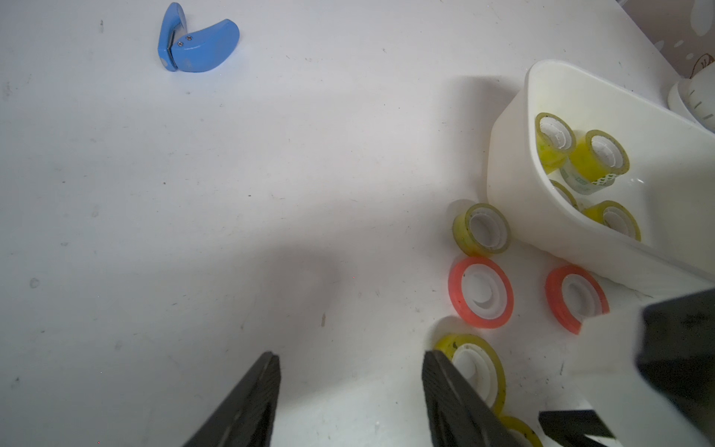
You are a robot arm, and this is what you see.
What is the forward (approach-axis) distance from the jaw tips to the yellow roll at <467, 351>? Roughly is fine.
2 inches
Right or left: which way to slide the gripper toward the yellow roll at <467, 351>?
right
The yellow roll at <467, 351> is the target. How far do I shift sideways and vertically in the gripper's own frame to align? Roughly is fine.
right: 3 inches / down: 3 inches
